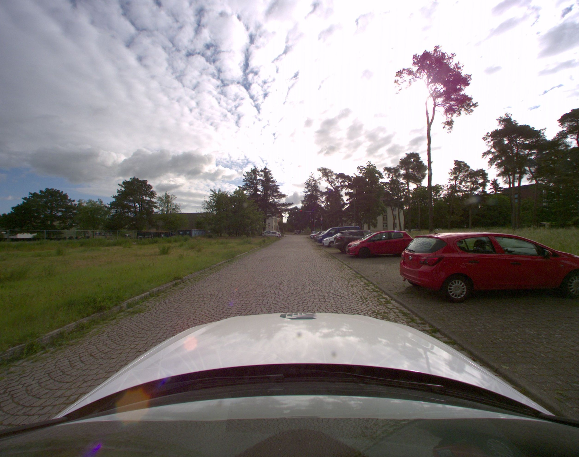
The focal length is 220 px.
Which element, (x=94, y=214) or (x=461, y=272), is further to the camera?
(x=94, y=214)

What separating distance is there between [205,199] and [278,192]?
2551 centimetres

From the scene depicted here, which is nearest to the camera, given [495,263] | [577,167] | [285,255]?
[495,263]

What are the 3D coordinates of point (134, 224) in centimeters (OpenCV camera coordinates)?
(-4468, -101, 6579)

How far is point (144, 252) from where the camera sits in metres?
16.8

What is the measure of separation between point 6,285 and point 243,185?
61.3 metres

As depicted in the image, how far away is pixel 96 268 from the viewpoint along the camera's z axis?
32.1ft

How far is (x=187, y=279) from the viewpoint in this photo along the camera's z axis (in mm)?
7725

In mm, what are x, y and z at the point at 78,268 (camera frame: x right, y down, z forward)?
(-9442, 1750, 10257)

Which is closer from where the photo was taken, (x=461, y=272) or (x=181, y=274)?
(x=461, y=272)

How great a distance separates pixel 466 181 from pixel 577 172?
28.3 m

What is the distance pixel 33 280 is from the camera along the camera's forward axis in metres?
7.52

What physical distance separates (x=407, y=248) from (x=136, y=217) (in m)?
74.7

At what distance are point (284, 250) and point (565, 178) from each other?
65661mm

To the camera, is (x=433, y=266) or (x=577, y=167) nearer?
(x=433, y=266)

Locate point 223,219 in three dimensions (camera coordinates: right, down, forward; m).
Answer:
(-12.73, -1.73, 43.29)

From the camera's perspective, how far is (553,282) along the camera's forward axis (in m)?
4.60

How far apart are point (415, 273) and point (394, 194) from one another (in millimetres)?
82517

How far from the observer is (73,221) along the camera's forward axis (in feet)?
247

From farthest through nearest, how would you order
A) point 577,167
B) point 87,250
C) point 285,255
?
1. point 577,167
2. point 87,250
3. point 285,255

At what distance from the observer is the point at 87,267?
32.3ft

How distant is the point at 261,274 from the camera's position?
7.96 meters

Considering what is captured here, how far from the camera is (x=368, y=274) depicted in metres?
7.73
